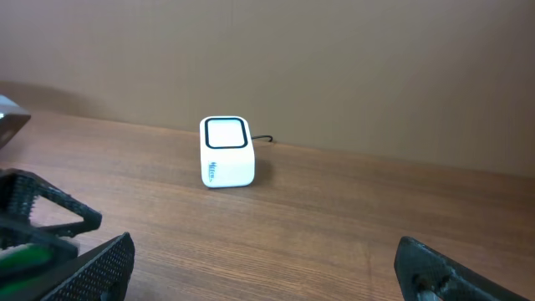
Input: Estimate the left/right move needed to align the gripper with the white scanner @ <227, 151>.
a: 64 mm left
b: 64 mm right
Output: a
Input: If we only count the gripper's forward direction, how far is the white scanner @ <227, 151> from the fingertips?
a: 69 mm
b: 117 mm
c: 334 mm
d: 197 mm
Output: c
